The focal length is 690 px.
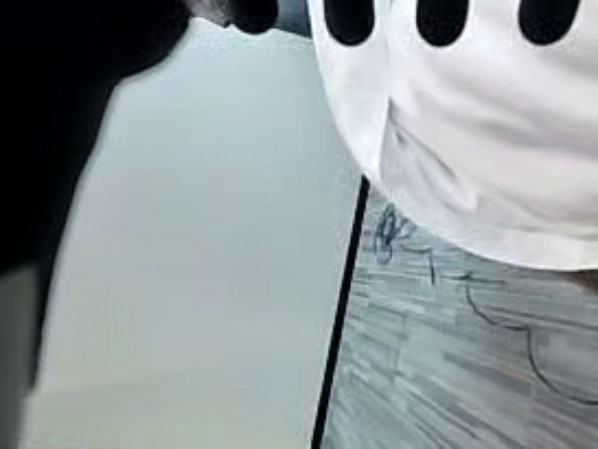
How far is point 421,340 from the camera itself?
175.1 centimetres

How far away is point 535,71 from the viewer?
28.0 cm

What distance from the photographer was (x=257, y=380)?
8.287 ft

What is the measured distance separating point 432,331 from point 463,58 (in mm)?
1421

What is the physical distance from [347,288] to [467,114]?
7.325 feet

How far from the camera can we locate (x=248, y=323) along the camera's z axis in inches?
99.22

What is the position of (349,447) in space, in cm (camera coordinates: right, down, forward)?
(15.9, 68.3, 221.4)

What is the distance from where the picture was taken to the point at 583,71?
0.826 ft

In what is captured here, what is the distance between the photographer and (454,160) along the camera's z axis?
398 mm

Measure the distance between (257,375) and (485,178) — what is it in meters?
2.225

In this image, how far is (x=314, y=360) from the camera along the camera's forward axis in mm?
2558

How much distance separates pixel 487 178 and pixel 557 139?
93 millimetres

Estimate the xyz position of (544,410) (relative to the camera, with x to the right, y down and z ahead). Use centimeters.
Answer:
(40.2, 30.2, 115.2)

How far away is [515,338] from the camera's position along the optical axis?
1269 mm

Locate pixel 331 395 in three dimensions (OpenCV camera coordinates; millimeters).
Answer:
(121, 604, 2547)

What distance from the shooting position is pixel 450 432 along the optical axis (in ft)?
4.936
